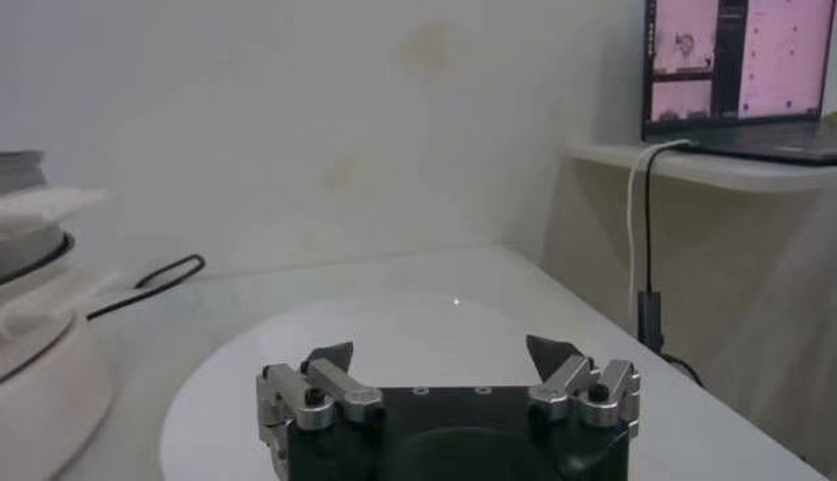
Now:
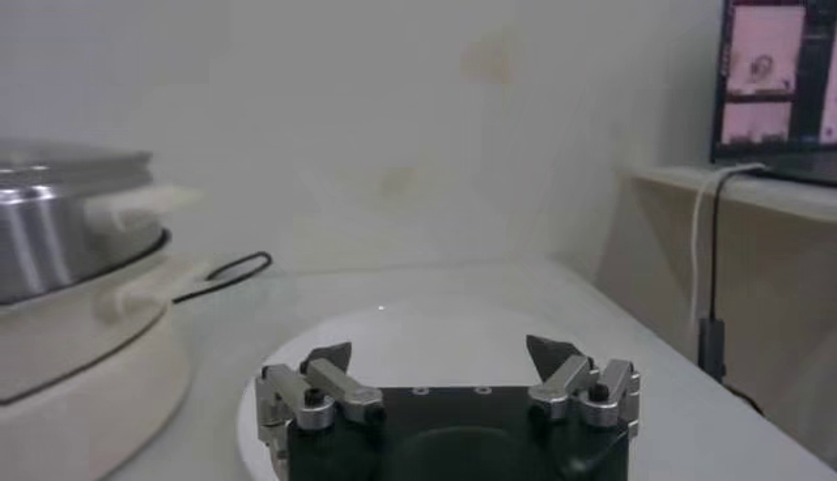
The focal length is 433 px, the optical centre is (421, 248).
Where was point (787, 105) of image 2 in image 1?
[708, 82]
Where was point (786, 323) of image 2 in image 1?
[716, 290]
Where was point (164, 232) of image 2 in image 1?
[65, 238]
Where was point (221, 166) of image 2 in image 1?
[141, 163]
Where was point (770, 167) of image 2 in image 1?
[695, 143]
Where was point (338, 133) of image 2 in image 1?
[268, 124]
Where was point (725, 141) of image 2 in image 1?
[654, 119]
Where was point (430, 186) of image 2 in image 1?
[370, 175]
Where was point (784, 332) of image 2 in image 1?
[714, 298]
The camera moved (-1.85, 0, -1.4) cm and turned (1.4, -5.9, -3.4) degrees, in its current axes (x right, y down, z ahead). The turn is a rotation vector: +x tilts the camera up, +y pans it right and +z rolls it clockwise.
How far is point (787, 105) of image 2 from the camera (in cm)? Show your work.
Same point in image 1: (708, 82)
Lens distortion: small
With the camera's turn undone = (708, 82) rotated by (-1.4, 5.9, 3.4) degrees = (784, 101)
Shift in y = 101 − 105 = -4 px, too small to triangulate
Depth by eye ≈ 62.9 cm
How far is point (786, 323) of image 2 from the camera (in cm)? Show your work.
Same point in image 1: (716, 290)
Lens distortion: small
With the camera's turn undone = (716, 290) rotated by (-1.4, 5.9, 3.4) degrees = (784, 325)
Shift in x = 784 − 786 = -2 px, too small to triangulate
Depth by eye ≈ 83.8 cm
